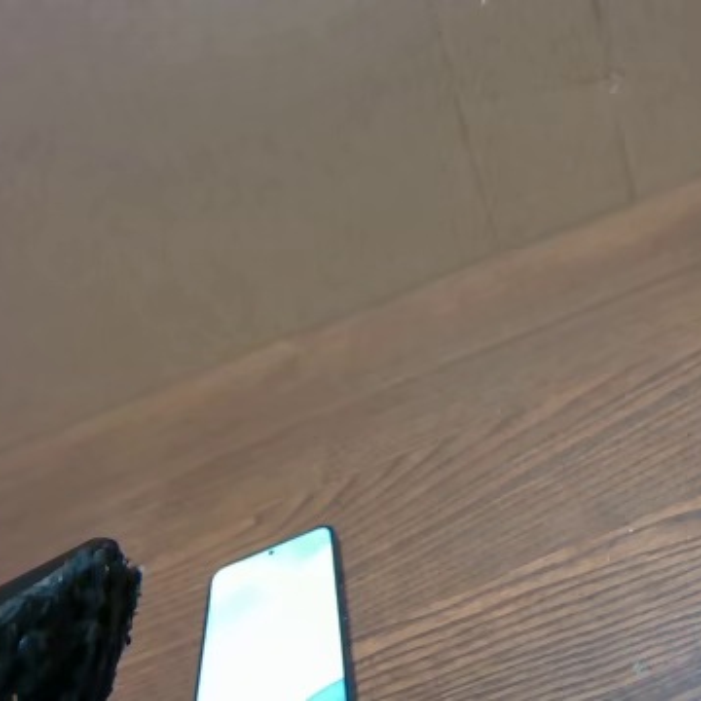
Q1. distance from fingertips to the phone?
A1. ~24.2 centimeters

